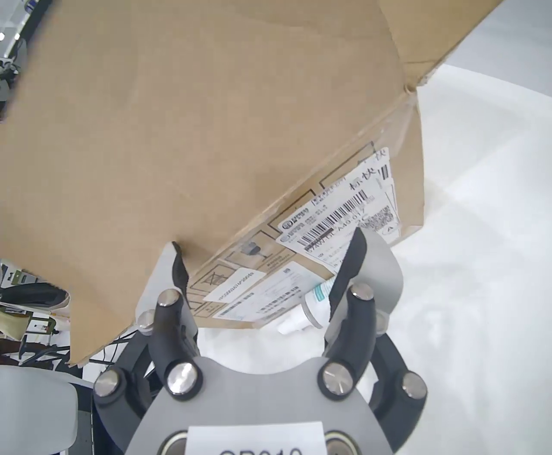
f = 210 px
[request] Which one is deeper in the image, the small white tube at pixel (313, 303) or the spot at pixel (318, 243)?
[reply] the small white tube at pixel (313, 303)
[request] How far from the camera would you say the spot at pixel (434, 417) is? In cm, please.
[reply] 15.5 cm
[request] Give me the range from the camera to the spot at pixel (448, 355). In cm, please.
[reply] 16.5 cm
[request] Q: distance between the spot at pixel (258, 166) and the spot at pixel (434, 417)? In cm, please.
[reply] 23.8 cm
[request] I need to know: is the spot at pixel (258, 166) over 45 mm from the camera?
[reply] yes
